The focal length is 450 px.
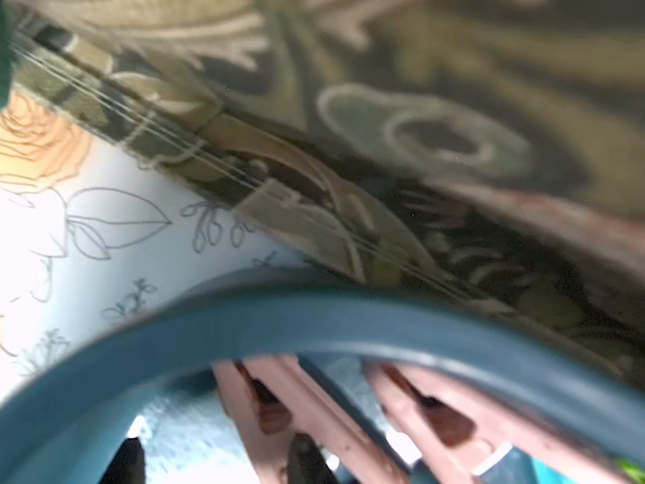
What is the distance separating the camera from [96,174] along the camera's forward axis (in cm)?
9.8

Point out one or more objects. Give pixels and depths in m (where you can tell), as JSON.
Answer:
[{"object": "clothespins", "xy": [271, 385]}, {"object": "blue tray", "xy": [50, 378], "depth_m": 0.051}]

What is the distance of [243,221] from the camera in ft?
0.351

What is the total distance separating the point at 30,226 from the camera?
9.7cm

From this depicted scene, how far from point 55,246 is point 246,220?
48 mm

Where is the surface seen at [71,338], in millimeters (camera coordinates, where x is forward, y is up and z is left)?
(104, -23, 63)

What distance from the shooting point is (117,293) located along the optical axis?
0.341ft

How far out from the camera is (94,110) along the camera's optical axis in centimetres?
9.2

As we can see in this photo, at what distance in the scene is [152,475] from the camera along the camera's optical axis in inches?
4.37

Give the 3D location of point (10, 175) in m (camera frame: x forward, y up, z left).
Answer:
(0.094, 0.015, 0.075)

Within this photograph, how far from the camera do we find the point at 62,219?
0.323 feet

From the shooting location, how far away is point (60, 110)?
0.090 m
